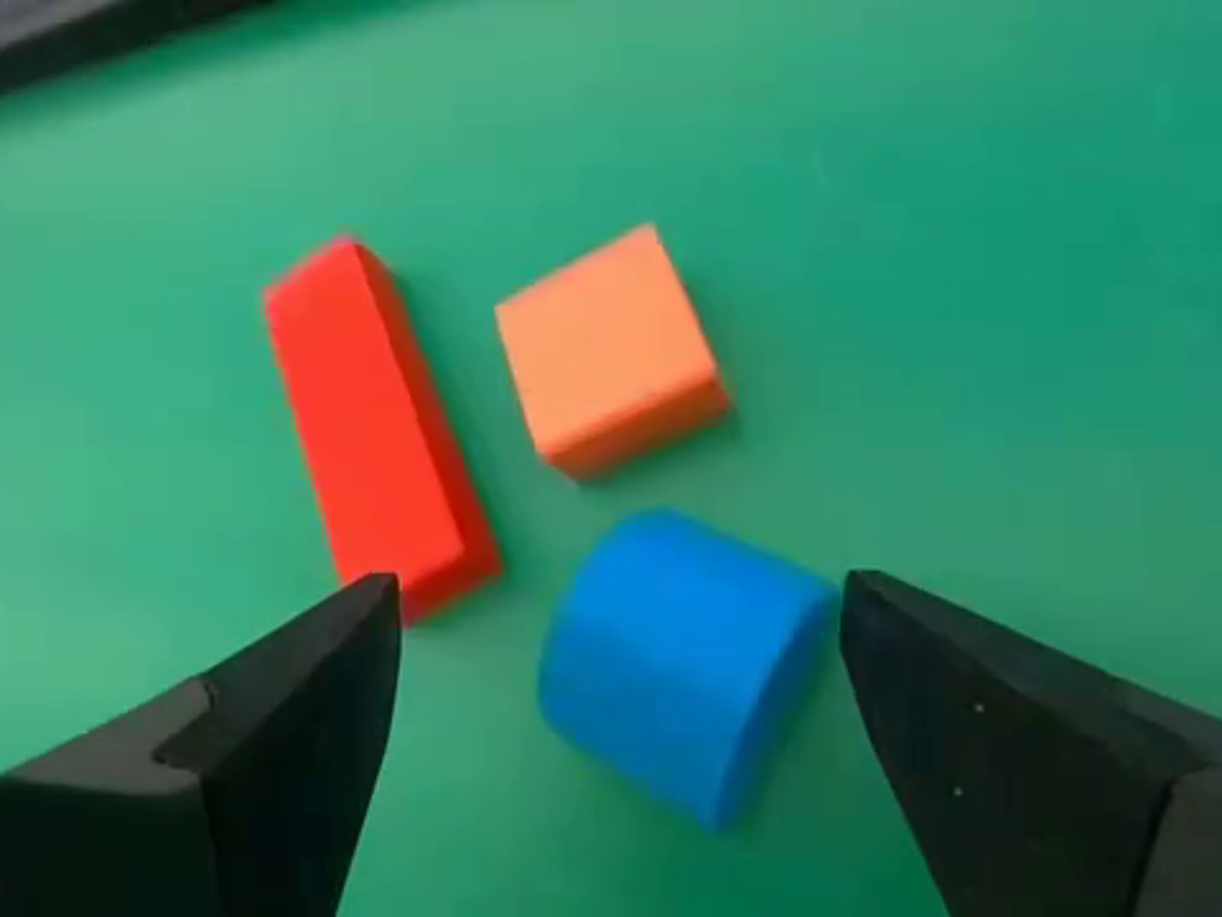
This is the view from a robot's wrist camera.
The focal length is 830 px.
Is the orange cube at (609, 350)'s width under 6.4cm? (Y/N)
Y.

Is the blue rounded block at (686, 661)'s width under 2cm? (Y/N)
N.

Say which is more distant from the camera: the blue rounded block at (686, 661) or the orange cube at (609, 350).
orange cube

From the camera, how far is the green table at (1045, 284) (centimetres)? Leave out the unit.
12.8

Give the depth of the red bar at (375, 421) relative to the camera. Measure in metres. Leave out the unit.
0.158

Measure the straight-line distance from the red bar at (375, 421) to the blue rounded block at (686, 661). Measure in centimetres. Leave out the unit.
7.6

